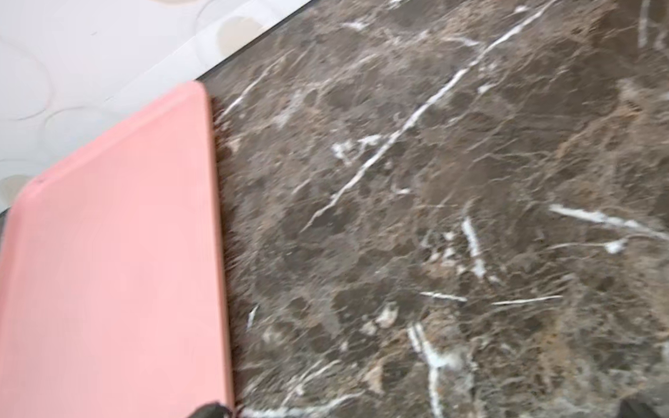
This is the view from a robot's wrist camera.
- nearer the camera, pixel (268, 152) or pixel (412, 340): pixel (412, 340)
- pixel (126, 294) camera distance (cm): 39.1
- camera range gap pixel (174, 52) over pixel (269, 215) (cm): 14.3
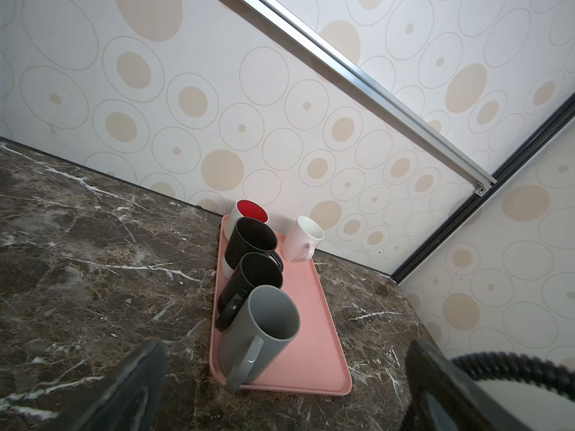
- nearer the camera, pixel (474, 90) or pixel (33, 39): pixel (33, 39)
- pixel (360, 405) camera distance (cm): 43.0
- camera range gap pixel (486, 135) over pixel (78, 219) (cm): 28.5
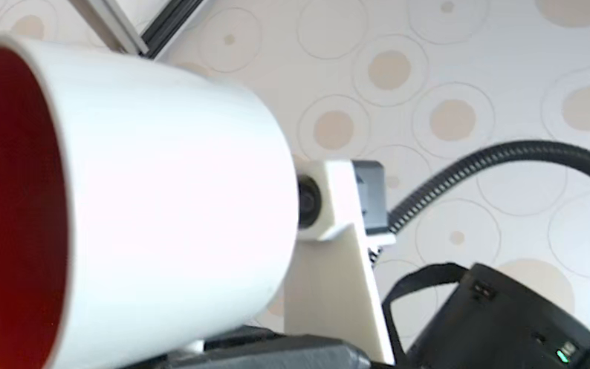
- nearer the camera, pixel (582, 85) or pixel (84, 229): pixel (84, 229)
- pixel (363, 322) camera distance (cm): 21.8
